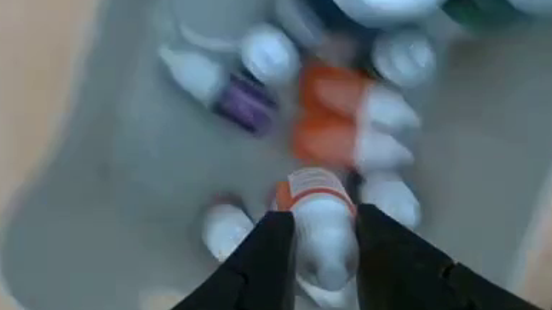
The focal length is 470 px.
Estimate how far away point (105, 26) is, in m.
0.186
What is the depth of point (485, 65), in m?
0.200
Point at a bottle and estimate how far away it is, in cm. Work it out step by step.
Position in the image: (229, 93)
Opposite edges: (161, 56), (272, 118)
Apparent size = √((272 − 161)² + (118 − 56)²) = 127 px
Actual size ≈ 4.9 cm
Depth = focal length × actual size ÷ apparent size = 470 × 4.9 ÷ 127 = 18.1 cm
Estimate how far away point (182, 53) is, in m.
0.177
